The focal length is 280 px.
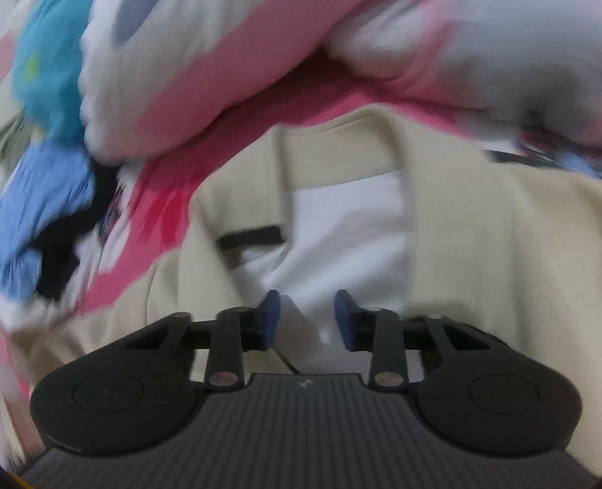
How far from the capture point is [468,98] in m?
0.160

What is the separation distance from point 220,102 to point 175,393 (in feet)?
0.819

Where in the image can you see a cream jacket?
(470,241)

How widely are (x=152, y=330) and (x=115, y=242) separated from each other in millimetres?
331

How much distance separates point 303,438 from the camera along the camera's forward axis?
41 mm

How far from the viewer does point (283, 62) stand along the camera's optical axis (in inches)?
7.95

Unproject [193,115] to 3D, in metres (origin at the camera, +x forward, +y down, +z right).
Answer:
(0.239, -0.121, -0.110)

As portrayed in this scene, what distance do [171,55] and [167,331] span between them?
0.653ft

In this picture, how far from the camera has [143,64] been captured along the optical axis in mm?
165

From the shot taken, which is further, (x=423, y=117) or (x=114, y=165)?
(x=114, y=165)

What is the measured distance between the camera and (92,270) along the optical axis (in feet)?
1.067

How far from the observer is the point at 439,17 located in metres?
0.125

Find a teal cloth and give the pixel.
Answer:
[45, 72]

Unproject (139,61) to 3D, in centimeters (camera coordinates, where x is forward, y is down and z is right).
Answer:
(16.1, -14.2, -13.2)

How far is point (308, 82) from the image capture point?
263 millimetres

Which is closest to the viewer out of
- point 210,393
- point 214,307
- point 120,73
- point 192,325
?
point 210,393

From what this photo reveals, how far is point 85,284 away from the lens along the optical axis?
31.8cm
